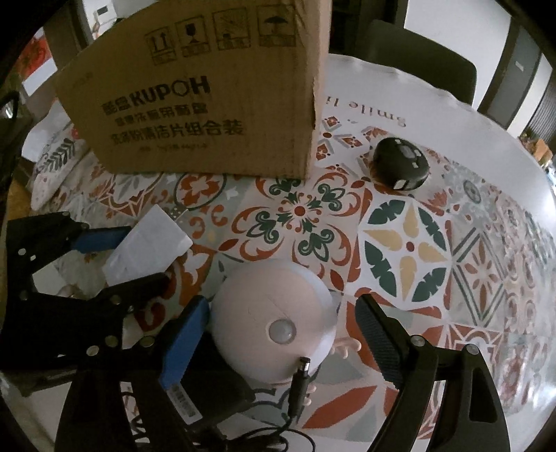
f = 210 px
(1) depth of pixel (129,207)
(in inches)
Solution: 6.7 inches
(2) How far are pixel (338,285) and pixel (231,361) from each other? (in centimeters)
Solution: 8.1 centimeters
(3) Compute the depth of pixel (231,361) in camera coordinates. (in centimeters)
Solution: 9.6 centimeters
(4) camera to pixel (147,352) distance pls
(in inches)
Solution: 2.4 inches
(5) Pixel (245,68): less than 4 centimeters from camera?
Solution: no
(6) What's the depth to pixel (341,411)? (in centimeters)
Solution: 10.0 centimeters
